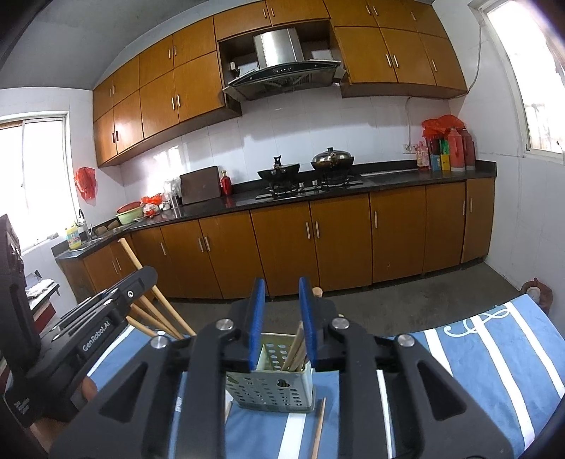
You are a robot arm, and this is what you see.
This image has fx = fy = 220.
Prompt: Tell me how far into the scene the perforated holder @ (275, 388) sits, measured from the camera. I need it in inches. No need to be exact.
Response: About 9 inches from the camera.

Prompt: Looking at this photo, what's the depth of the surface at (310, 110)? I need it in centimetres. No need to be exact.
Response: The surface at (310, 110) sits about 164 centimetres away.

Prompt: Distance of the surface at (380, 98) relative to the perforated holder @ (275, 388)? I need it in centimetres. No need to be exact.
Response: Best guess: 207 centimetres.

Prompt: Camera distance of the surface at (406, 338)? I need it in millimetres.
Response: Its depth is about 65 millimetres.

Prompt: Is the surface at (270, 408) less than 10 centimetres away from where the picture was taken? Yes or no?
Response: No.

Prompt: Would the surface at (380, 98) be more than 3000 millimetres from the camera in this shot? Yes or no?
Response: No.

